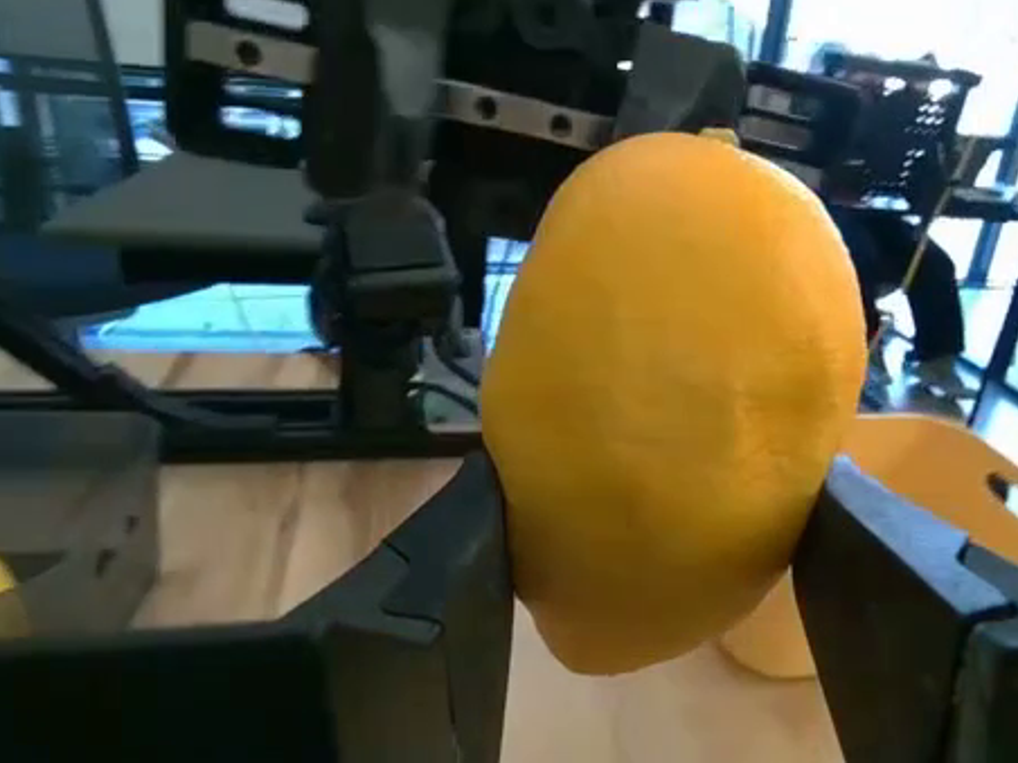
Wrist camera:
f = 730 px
> Let's figure out how wide the lemon seen at (676,404) is. Reply in plain English.
Looks like 1.7 inches.
> How long is the lemon seen at (676,404) physically? Reply in plain English.
2.8 inches, roughly.
> Depth reading at the lemon seen at (676,404)? Reply in plain English.
Roughly 3.3 inches.
